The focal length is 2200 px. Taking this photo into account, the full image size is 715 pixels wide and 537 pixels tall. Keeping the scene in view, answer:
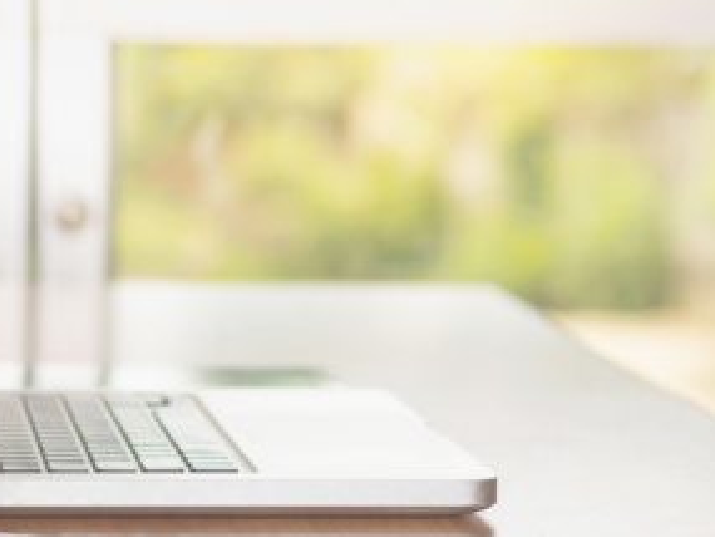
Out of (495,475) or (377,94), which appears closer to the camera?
(495,475)

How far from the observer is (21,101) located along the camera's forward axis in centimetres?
276

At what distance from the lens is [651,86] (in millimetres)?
2963

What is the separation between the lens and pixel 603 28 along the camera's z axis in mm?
2833

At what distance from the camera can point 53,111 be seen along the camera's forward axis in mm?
2762

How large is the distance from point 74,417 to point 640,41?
1.77 m

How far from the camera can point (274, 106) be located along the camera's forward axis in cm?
292

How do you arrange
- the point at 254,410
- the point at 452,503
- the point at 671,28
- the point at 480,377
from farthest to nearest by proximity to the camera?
the point at 671,28 → the point at 480,377 → the point at 254,410 → the point at 452,503

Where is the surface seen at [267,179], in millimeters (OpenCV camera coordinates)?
(-121, -120, 2954)

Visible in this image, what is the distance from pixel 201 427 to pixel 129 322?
2.96ft

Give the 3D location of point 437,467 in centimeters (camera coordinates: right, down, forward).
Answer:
(4, 9, 102)

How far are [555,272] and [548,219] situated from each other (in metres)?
0.07

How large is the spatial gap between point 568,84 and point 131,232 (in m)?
0.61

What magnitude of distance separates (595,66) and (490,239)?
275 mm

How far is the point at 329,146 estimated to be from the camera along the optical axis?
117 inches

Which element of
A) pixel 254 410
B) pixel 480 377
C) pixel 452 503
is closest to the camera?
pixel 452 503

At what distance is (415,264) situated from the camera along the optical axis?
9.85ft

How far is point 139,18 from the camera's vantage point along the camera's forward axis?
2.76 m

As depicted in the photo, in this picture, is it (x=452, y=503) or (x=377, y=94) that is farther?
(x=377, y=94)

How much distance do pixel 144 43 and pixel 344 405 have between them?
1603 mm

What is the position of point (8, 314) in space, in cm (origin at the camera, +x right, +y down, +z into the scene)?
(-34, 5, 213)

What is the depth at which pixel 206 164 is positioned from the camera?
9.59ft
